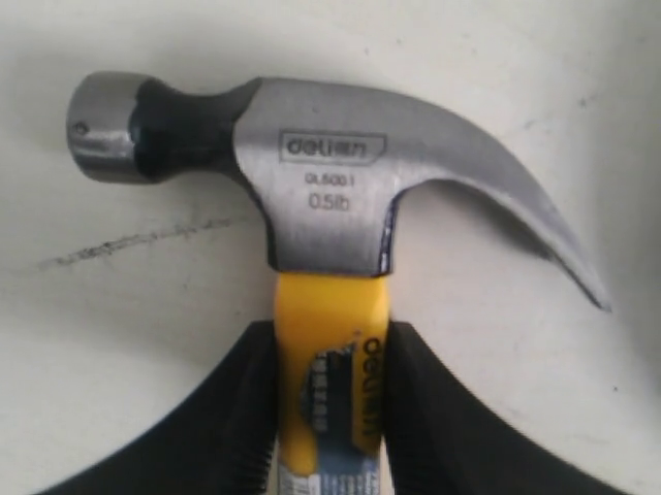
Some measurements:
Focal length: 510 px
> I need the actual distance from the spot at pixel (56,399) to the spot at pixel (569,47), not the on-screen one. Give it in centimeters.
14.4 cm.
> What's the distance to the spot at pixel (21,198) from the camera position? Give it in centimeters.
11.9 cm.
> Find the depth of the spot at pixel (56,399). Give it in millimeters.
129 mm.
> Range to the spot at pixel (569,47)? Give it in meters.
0.103 m.
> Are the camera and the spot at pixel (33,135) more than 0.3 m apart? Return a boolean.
False
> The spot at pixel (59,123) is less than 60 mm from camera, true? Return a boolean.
False
